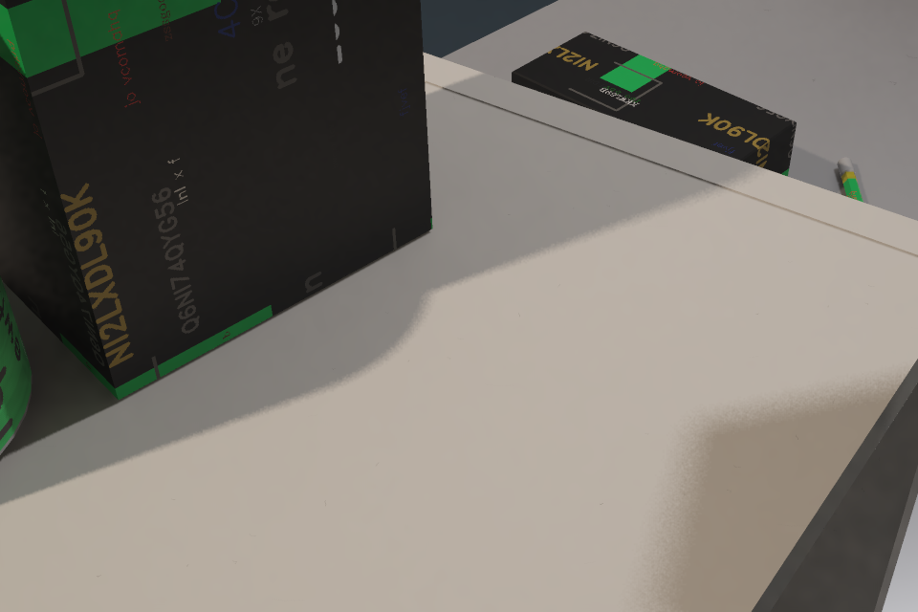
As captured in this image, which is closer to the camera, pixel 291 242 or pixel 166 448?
pixel 166 448

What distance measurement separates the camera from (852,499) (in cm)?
38.0

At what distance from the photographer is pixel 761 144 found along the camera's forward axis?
62.3cm

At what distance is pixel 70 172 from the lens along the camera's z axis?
25.0cm

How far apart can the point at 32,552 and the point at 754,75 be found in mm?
622

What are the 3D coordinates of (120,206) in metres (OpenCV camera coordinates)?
(-0.069, -0.020, 0.262)

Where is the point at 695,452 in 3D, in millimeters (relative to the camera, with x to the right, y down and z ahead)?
(50, 31, 272)

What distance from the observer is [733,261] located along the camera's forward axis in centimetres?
32.0

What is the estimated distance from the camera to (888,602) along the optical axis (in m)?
0.49

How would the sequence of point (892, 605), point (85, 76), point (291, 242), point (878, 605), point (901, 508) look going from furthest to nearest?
point (892, 605)
point (878, 605)
point (901, 508)
point (291, 242)
point (85, 76)

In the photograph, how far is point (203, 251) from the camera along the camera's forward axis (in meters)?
0.28

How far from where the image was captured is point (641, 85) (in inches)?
26.32

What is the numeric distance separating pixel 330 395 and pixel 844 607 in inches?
8.18

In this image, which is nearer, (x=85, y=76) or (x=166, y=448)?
(x=85, y=76)

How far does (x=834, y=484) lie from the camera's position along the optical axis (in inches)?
10.40

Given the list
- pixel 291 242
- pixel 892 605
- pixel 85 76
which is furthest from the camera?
pixel 892 605

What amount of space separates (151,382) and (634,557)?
0.12 metres

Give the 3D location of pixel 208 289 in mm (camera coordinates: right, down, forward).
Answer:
(-57, -4, 290)

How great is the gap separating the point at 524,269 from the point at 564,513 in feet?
0.26

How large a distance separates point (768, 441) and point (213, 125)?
0.443 ft

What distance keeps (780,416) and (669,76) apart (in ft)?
1.39

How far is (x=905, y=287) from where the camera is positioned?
1.020ft
